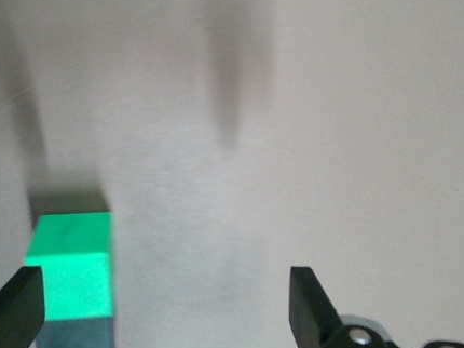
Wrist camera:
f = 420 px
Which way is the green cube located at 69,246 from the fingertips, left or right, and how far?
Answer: Left 4.1cm.
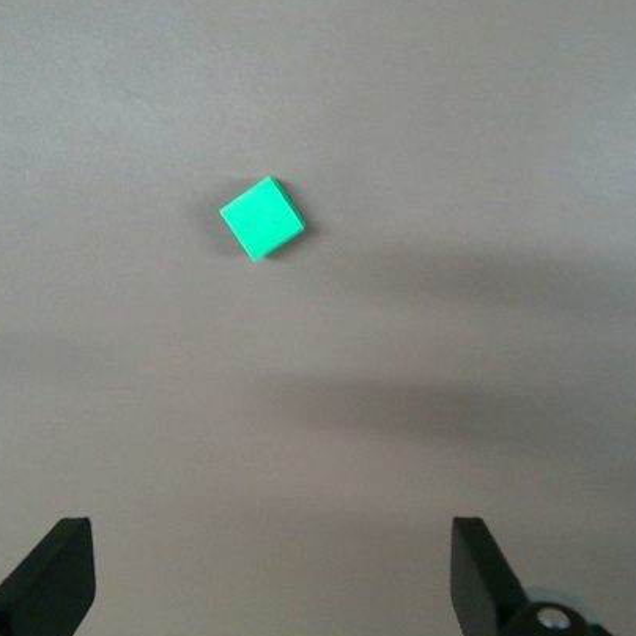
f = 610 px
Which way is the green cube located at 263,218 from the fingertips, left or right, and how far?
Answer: Left 1.7cm.
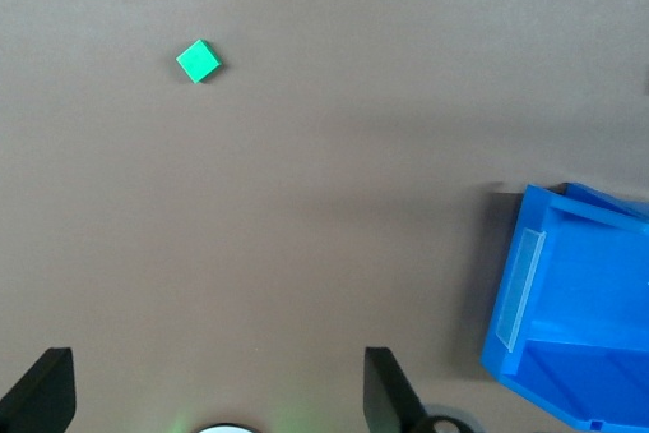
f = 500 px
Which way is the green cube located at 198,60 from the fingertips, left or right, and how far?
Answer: Left 5.0cm.
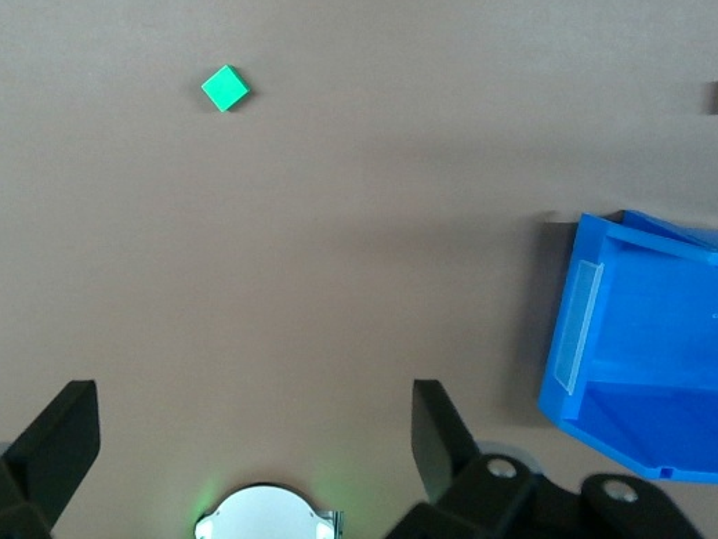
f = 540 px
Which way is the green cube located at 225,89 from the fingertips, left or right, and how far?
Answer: Left 5.7cm.
